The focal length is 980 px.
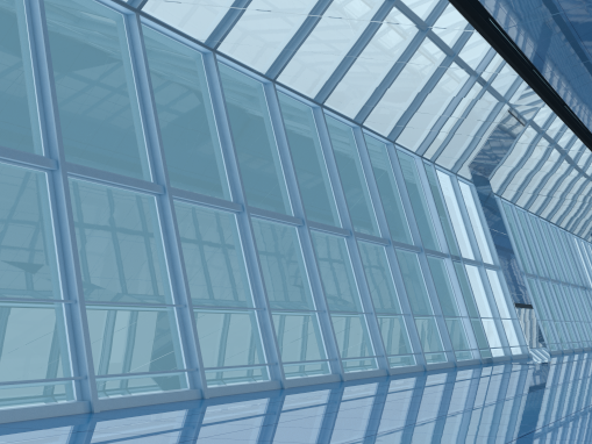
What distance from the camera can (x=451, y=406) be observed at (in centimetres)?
1048

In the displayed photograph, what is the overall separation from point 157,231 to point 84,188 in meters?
5.18

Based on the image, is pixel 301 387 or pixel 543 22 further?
pixel 301 387

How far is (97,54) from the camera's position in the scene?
149ft

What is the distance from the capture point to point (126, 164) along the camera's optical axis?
42.3 meters

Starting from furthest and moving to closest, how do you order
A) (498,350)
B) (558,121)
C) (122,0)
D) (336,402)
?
(498,350) → (558,121) → (122,0) → (336,402)

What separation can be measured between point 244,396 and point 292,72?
5.05 m

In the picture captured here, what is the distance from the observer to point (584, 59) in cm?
1118

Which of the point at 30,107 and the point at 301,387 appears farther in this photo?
the point at 30,107

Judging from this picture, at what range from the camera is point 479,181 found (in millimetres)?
23894

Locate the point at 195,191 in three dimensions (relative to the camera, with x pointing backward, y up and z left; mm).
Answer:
(-39571, 1275, 3878)

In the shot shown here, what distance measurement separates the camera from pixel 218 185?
39014 mm

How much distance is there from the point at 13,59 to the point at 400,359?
24.5m

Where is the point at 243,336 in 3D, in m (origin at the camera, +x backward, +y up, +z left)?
(-36.05, -3.71, 1.75)

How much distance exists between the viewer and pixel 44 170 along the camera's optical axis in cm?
1002

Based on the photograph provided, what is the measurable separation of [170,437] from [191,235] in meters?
31.5

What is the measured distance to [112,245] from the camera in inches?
1635

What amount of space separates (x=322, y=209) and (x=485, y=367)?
17181mm

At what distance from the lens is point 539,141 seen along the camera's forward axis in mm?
16806

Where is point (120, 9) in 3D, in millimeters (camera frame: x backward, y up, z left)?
(-12218, 2613, 2210)

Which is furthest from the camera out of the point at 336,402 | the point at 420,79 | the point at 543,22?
the point at 420,79

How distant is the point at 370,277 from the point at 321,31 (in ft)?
81.3

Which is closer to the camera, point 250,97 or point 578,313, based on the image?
point 578,313
